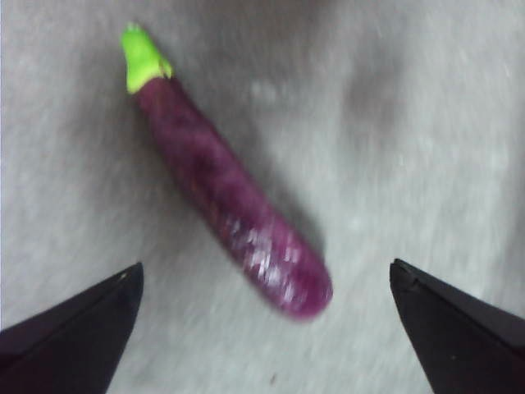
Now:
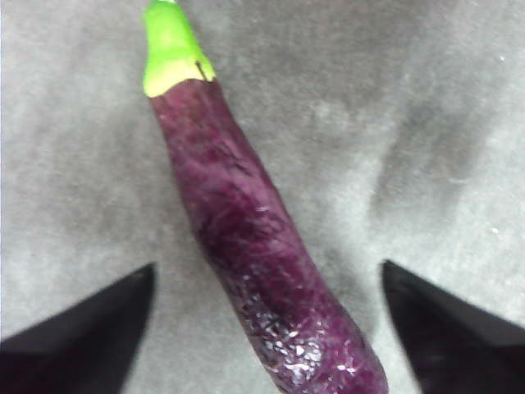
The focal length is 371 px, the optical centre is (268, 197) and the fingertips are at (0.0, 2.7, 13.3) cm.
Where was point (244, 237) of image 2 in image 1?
[207, 175]
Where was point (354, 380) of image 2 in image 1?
[297, 266]
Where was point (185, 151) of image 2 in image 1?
[160, 124]
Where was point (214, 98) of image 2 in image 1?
[174, 87]
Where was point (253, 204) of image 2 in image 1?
[209, 153]
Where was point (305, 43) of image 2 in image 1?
[234, 43]
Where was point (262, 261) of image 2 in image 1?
[221, 188]
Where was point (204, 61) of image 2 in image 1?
[164, 65]
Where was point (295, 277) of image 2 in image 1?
[245, 200]
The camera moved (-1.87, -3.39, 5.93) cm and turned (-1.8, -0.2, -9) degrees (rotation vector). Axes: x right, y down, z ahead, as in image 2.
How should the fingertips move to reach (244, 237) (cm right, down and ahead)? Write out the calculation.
Match in image 1: (207, 175)
Lens distortion: small
Without the rotation = (207, 175) rotated by (1.8, 0.2, 9) degrees = (213, 154)
Shift in y = 154 - 237 = -83 px
Pixels from centre = 154 - 197 = -43 px
Depth = (focal length · move down - pixels from centre · move ahead) / shift = (371 · (-3.39) - (-43) · 5.93) / (-83) = (-1257.69 - (-254.99)) / (-83) = -1002.7 / (-83) = 12.1 cm
Right of the camera = (x - centre x) · depth / focal length = (244 - 268) · 12.1 / 371 = -0.8 cm
Down from the camera = (y - centre y) · depth / focal length = (237 - 197) · 12.1 / 371 = 1.3 cm
Offset = (right, down, depth) - fingertips = (-0.8, 1.3, 12.1) - (0.0, 2.7, 13.3) = (-0.8, -1.4, -1.2) cm
Between the fingers? maybe
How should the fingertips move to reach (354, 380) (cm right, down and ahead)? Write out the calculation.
Match in image 1: (297, 266)
Lens distortion: small
Without the rotation = (297, 266) rotated by (1.8, 0.2, 9) degrees = (288, 258)
Shift in y = 258 - 380 = -122 px
Pixels from centre = 258 - 197 = 61 px
Depth = (focal length · move down - pixels from centre · move ahead) / shift = (371 · (-3.39) - 61 · 5.93) / (-122) = (-1257.69 - 361.73) / (-122) = -1619.42 / (-122) = 13.3 cm
Right of the camera = (x - centre x) · depth / focal length = (354 - 268) · 13.3 / 371 = 3.1 cm
Down from the camera = (y - centre y) · depth / focal length = (380 - 197) · 13.3 / 371 = 6.6 cm
Offset = (right, down, depth) - fingertips = (3.1, 6.6, 13.3) - (0.0, 2.7, 13.3) = (3.1, 3.9, 0.0) cm
Between the fingers? no
